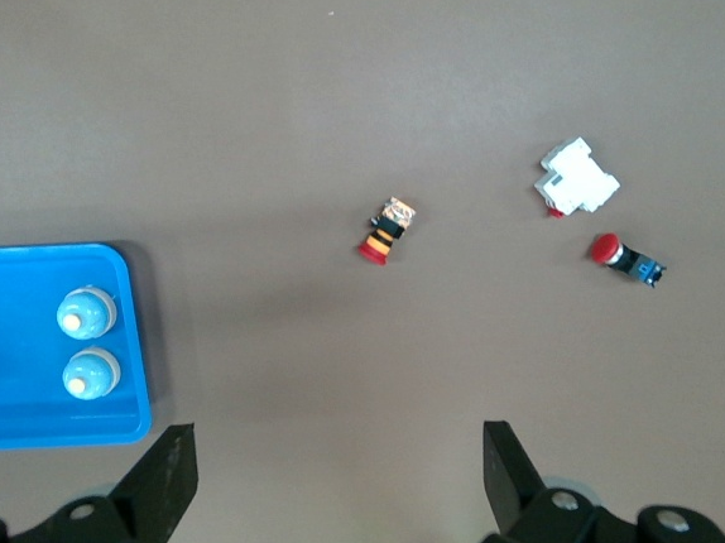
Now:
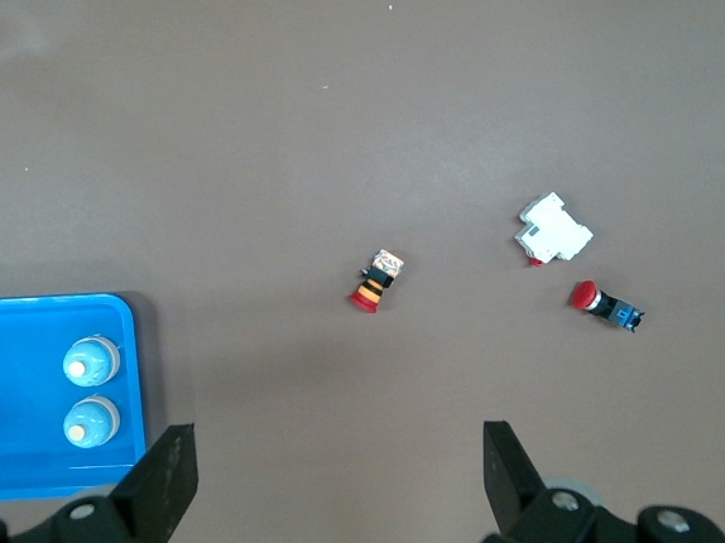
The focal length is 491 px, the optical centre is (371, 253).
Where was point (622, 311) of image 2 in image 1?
[643, 265]
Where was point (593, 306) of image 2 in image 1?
[613, 260]
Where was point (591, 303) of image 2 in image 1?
[612, 257]
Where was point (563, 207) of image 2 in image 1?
[590, 155]
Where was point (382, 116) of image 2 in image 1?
[394, 49]
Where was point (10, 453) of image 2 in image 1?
[11, 403]
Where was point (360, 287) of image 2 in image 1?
[369, 237]
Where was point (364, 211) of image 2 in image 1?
[373, 155]
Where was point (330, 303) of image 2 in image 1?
[336, 254]
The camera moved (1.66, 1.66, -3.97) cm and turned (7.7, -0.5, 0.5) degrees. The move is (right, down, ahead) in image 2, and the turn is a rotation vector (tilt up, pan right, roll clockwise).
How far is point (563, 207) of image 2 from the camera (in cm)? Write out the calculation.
In image 1: (590, 155)
Lens distortion: small
Corrected for the turn = (590, 155) rotated by (-7.7, 0.5, -0.5) degrees = (591, 220)
Disparity in x = 591 - 563 = 28 px
Pixels from centre = 591 - 371 = 220 px
Depth = (focal length * move right - pixels from centre * move ahead) / disparity = (491 * 1.66 - 220 * (-3.97)) / 28 = (815.06 - (-873.4)) / 28 = 1688.46 / 28 = 60.3 cm
